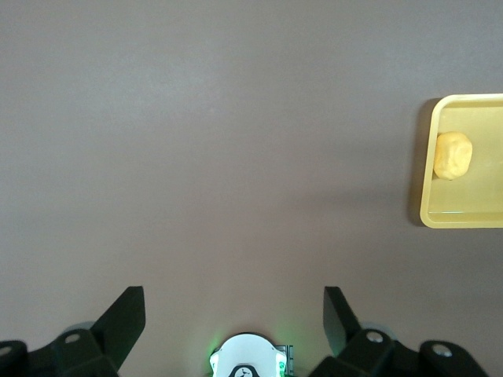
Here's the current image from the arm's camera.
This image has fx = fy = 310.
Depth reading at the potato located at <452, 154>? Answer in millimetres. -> 564
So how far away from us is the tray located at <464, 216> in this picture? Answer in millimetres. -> 630
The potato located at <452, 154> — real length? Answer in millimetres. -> 88
